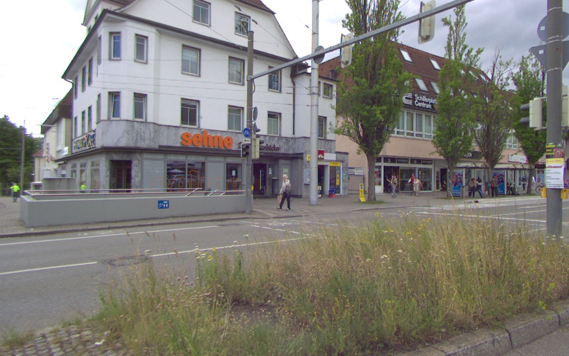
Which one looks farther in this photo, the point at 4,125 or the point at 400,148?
the point at 4,125

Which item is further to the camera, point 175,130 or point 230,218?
point 175,130

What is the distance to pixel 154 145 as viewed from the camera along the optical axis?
63.5 feet

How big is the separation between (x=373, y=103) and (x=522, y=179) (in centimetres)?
2859

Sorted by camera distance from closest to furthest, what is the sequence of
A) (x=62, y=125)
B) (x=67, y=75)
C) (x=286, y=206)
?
(x=286, y=206)
(x=67, y=75)
(x=62, y=125)

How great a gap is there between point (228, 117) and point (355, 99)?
809 cm

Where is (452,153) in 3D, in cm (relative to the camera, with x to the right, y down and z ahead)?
(1250, -178, 2610)

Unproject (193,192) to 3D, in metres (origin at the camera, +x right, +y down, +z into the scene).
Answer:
(-3.68, 0.58, 14.76)

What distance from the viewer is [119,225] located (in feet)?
38.9

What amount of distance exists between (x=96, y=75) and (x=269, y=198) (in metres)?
12.6

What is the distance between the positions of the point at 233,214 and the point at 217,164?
8.14 meters

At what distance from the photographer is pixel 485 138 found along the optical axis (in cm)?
2925

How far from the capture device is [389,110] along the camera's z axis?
71.5 ft

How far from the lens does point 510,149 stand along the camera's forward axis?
4042 centimetres

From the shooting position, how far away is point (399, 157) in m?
31.8

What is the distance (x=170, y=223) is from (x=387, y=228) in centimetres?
946

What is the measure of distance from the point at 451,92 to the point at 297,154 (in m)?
12.5

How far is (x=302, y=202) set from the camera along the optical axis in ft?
63.0

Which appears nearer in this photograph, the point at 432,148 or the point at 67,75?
the point at 67,75

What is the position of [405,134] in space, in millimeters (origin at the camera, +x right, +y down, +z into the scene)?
(10496, -3612, 30528)

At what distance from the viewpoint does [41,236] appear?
969cm

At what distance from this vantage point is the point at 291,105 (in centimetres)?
2558

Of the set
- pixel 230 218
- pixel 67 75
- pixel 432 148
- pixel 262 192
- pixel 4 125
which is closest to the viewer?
pixel 230 218
